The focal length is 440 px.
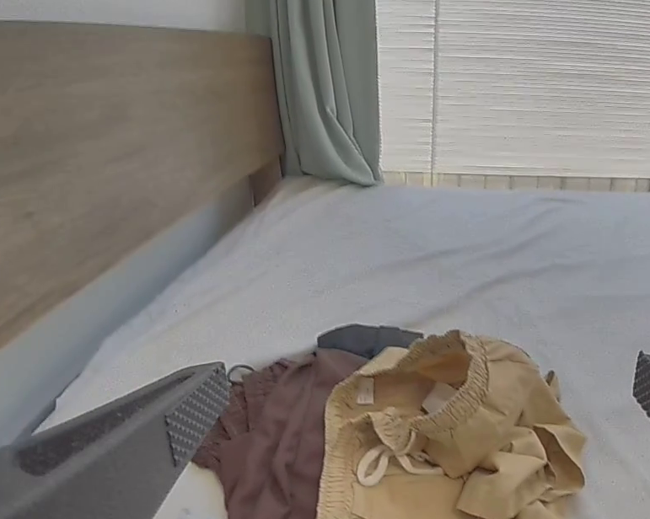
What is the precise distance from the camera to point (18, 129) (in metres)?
0.52

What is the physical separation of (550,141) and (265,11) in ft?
3.49

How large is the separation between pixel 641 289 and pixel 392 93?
1.00 metres

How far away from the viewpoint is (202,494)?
457 millimetres

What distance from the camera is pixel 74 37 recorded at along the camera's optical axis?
0.59 m

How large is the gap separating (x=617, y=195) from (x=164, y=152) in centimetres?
130.0

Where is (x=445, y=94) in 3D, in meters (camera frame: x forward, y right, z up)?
(1.353, 0.398, 0.549)

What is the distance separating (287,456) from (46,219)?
0.45m

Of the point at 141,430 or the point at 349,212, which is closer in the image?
the point at 141,430

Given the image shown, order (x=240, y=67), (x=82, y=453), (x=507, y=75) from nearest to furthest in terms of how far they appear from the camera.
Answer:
(x=82, y=453) < (x=240, y=67) < (x=507, y=75)

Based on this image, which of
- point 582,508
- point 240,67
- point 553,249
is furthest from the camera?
point 240,67

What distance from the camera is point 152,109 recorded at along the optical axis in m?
0.80

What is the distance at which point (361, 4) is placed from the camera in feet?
3.79

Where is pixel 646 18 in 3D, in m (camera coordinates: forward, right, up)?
(1.086, 1.106, 0.800)

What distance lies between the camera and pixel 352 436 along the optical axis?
17.18 inches

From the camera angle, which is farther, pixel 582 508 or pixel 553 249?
pixel 553 249

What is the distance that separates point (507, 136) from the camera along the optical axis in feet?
4.50

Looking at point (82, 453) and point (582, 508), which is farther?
point (582, 508)

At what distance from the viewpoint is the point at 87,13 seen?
626mm

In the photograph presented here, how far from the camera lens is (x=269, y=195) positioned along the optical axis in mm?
1368

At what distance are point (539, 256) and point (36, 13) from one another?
3.386 ft

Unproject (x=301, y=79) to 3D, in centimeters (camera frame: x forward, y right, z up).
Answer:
(124.0, -8.4, 53.0)

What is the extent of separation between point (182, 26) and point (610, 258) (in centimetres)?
110.8
